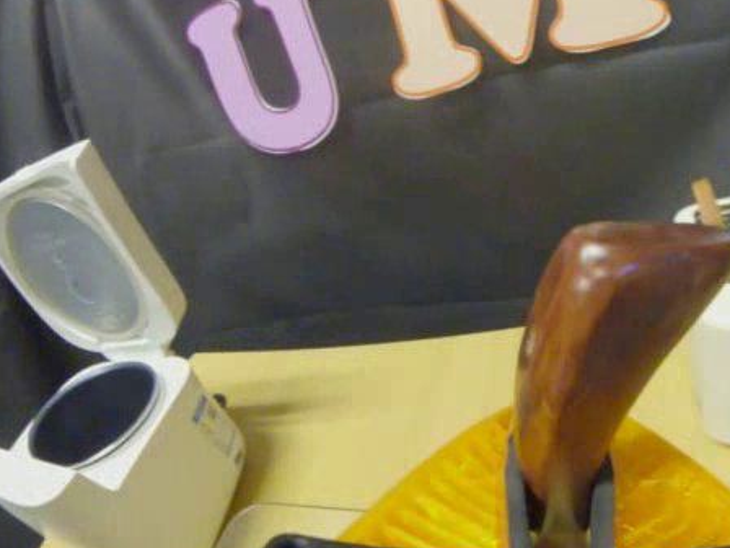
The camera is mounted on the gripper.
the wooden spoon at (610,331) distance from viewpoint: 3.0 inches
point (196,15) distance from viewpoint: 29.1 inches
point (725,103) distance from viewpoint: 20.1 inches
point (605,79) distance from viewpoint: 22.3 inches
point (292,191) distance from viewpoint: 33.1 inches
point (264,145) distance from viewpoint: 32.1 inches
